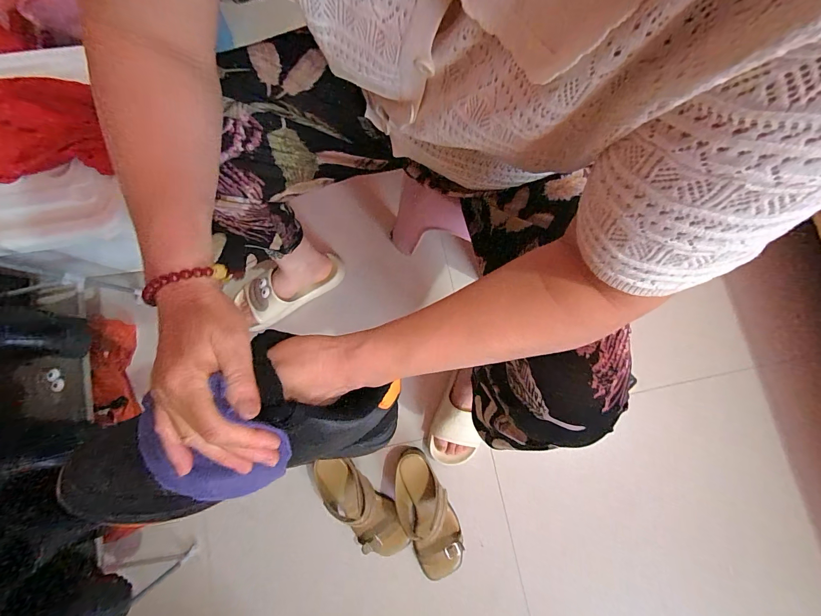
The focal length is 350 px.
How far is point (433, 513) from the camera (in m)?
0.628
